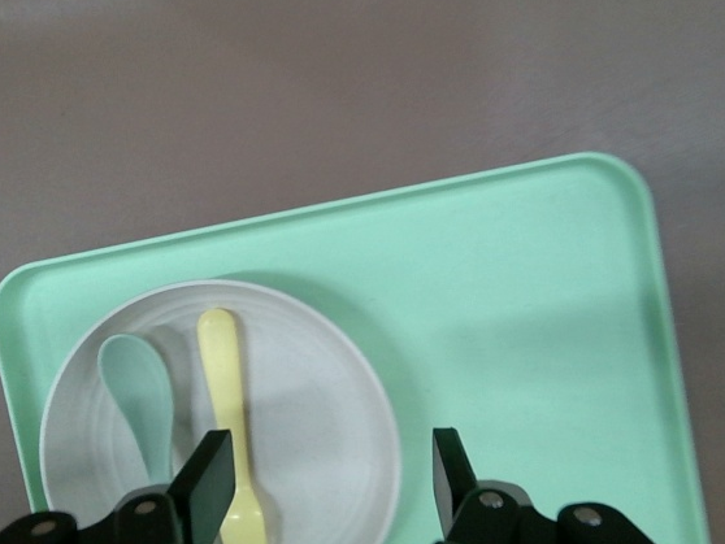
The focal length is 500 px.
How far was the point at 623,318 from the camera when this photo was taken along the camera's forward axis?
10.83 inches

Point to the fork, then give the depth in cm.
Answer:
[225, 395], 28.3 cm

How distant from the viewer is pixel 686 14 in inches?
10.51

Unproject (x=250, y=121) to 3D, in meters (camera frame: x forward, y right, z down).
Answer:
(0.286, -0.064, -0.086)

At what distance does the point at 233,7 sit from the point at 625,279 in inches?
10.53

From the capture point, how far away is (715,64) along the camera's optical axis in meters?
0.268

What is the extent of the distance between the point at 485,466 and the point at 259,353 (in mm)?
144

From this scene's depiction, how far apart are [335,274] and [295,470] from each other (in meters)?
0.116

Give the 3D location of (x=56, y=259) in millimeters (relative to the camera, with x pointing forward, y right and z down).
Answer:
(287, -175, -8)

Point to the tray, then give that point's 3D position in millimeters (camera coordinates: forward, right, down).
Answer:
(532, 343), at (280, 94, 40)

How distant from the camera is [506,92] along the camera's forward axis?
275 millimetres

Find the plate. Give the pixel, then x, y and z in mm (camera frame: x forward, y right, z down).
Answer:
(324, 420), at (288, -22, 84)

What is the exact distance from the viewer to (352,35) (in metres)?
0.279

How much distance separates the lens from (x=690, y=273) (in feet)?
0.904

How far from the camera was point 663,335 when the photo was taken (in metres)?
0.271

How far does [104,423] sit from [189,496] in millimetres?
207

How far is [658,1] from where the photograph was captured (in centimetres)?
26.7
